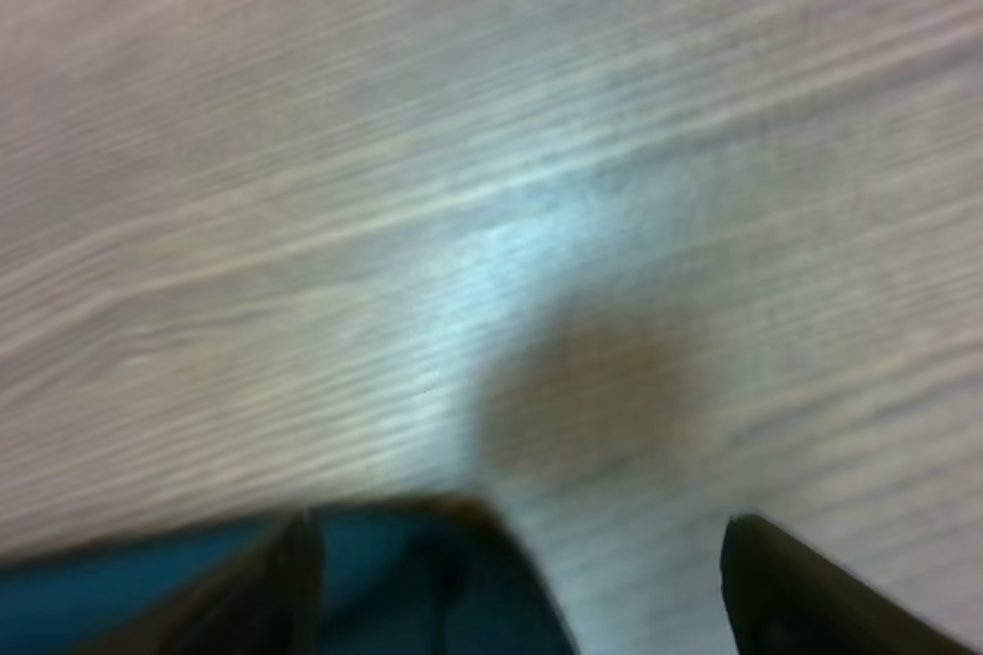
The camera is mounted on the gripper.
How much do the fingers need to go left or right to get in line with the dark fabric located at (435,592)? (Unit: millimetres) Format: JSON Use signs: + is right.
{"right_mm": -27}
How far forward until the jaws are level with the dark fabric located at (435,592)? (Unit: millimetres) Format: JSON
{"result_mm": 63}
Robot, how far up or down in your own frame do you need to shift to line up with the dark fabric located at (435,592)? (Unit: millimetres) Format: JSON Count up as positive.
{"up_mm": -84}
